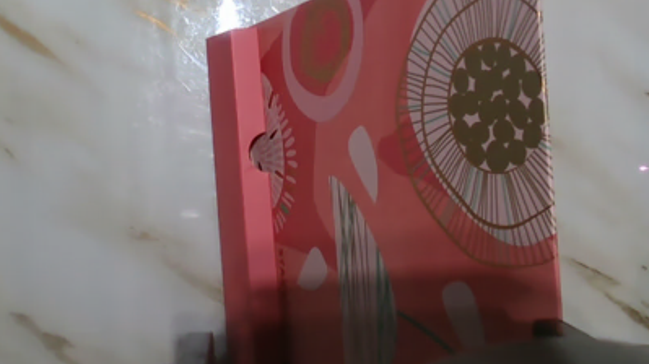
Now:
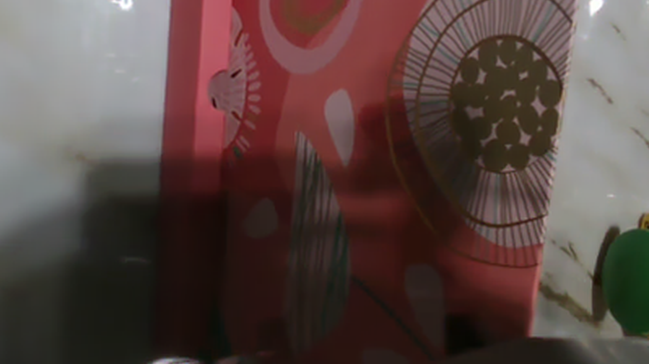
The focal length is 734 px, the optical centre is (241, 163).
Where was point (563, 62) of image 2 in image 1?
[537, 51]
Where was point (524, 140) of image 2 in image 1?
[518, 135]
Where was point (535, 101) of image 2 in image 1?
[521, 95]
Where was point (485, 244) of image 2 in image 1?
[505, 248]
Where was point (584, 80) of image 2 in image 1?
[642, 94]
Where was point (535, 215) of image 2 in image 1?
[543, 207]
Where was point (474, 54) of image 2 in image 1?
[461, 64]
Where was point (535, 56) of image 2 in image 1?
[513, 52]
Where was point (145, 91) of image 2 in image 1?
[196, 166]
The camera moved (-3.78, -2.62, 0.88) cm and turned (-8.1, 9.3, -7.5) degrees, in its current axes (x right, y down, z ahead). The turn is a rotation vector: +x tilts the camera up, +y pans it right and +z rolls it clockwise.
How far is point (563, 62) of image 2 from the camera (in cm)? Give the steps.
In image 1: (537, 51)
Lens distortion: small
Corrected for the turn = (537, 51) rotated by (8.1, -9.3, 7.5) degrees = (430, -18)
Disparity in x = 430 - 563 = -133 px
Pixels from centre = 430 - 241 = 189 px
Depth = (focal length * move right - pixels from centre * move ahead) / disparity = (734 * (-3.78) - 189 * 0.88) / (-133) = (-2774.52 - 166.32) / (-133) = -2940.84 / (-133) = 22.1 cm
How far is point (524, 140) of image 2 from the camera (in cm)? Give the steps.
In image 1: (518, 135)
Lens distortion: small
Corrected for the turn = (518, 135) rotated by (8.1, -9.3, 7.5) degrees = (399, 61)
Disparity in x = 399 - 524 = -125 px
Pixels from centre = 399 - 241 = 158 px
Depth = (focal length * move right - pixels from centre * move ahead) / disparity = (734 * (-3.78) - 158 * 0.88) / (-125) = (-2774.52 - 139.04) / (-125) = -2913.56 / (-125) = 23.3 cm
